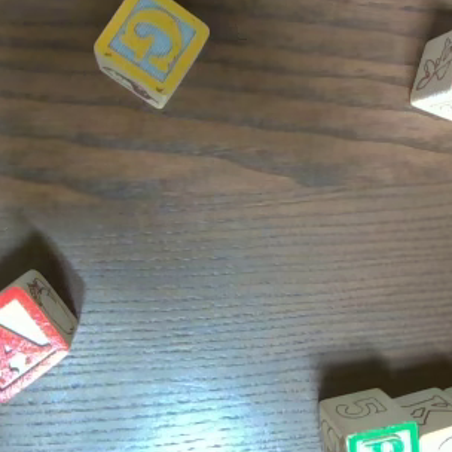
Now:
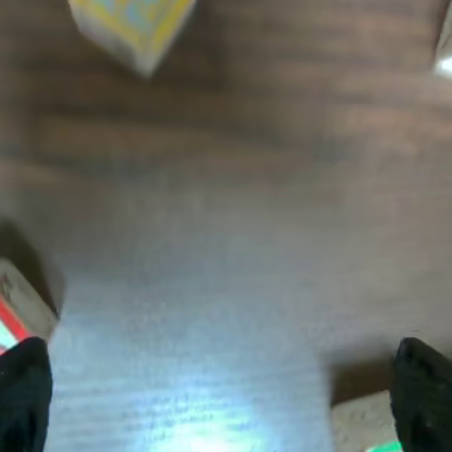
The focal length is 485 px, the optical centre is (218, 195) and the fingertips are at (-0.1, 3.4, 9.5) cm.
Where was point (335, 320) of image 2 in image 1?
[321, 324]
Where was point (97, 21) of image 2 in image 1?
[118, 70]
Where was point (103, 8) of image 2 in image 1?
[123, 59]
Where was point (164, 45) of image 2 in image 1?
[174, 89]
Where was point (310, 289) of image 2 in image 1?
[299, 297]
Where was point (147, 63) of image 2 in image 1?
[159, 103]
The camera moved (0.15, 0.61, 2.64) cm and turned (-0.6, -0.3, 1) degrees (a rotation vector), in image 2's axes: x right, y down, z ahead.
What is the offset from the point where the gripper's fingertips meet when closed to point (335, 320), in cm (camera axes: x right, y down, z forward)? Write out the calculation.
In image 1: (321, 324)
Lens distortion: small
Without the rotation = (321, 324) rotated by (0.6, 0.3, -1) degrees = (326, 317)
Shift in x = 326 - 335 = -9 px, too small to triangulate
Depth by eye ~ 18.7 cm
Right of the camera = (x - centre x) * depth / focal length = (335 - 218) * 18.7 / 485 = 4.5 cm
Down from the camera = (y - centre y) * depth / focal length = (320 - 195) * 18.7 / 485 = 4.8 cm
From the fingertips = (right, down, depth) - fingertips = (4.5, 4.8, 18.7) - (-0.1, 3.4, 9.5) = (4.6, 1.4, 9.2) cm
Between the fingers? no
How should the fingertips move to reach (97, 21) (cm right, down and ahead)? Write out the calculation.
In image 1: (118, 70)
Lens distortion: small
Without the rotation = (118, 70) rotated by (0.6, 0.3, -1) degrees = (118, 66)
Shift in y = 66 - 21 = 45 px
Pixels from centre = 66 - 195 = -129 px
Depth = (focal length * move down - pixels from centre * move ahead) / shift = (485 * 0.61 - (-129) * 2.64) / 45 = (295.85 - (-340.56)) / 45 = 636.41 / 45 = 14.1 cm
Right of the camera = (x - centre x) * depth / focal length = (97 - 218) * 14.1 / 485 = -3.5 cm
Down from the camera = (y - centre y) * depth / focal length = (21 - 195) * 14.1 / 485 = -5.1 cm
From the fingertips = (right, down, depth) - fingertips = (-3.5, -5.1, 14.1) - (-0.1, 3.4, 9.5) = (-3.4, -8.5, 4.6) cm
Between the fingers? no
